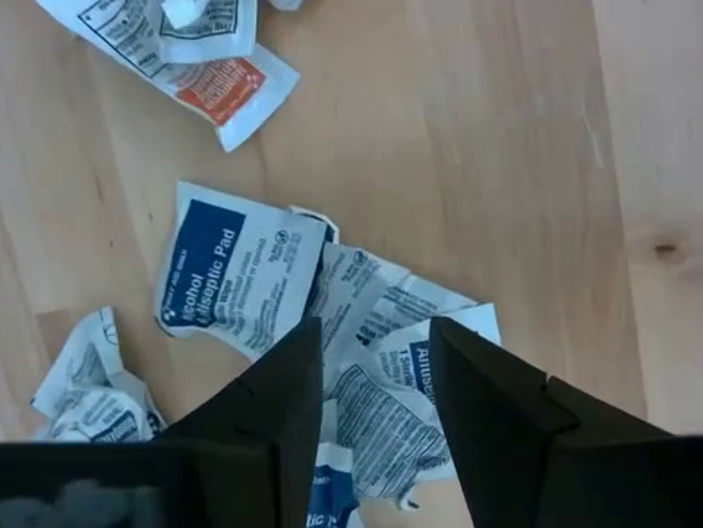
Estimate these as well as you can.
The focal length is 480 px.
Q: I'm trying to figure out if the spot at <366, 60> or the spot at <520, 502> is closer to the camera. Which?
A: The spot at <520, 502>.
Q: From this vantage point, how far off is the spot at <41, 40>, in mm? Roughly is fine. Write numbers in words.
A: One hundred thirty-four millimetres.
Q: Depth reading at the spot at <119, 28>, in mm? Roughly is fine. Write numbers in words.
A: One hundred twenty millimetres.
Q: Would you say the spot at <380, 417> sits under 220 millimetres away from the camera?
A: Yes.
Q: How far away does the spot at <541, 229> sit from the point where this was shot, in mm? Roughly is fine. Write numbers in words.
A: One hundred twenty-four millimetres.
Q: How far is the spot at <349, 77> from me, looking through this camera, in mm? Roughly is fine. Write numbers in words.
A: One hundred twenty-four millimetres.
